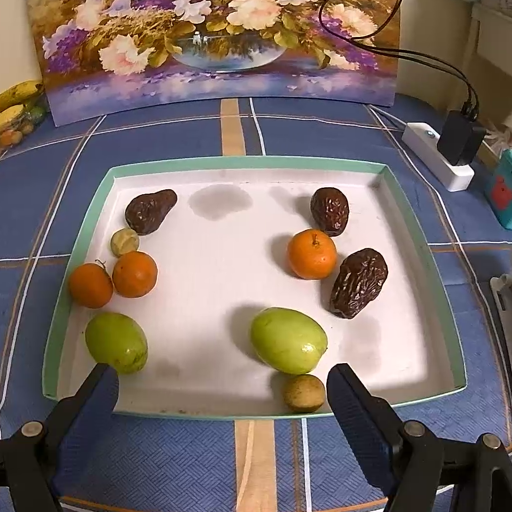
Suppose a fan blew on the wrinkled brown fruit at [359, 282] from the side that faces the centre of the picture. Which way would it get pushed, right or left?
Right
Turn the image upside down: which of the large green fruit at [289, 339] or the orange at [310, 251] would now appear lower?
The orange
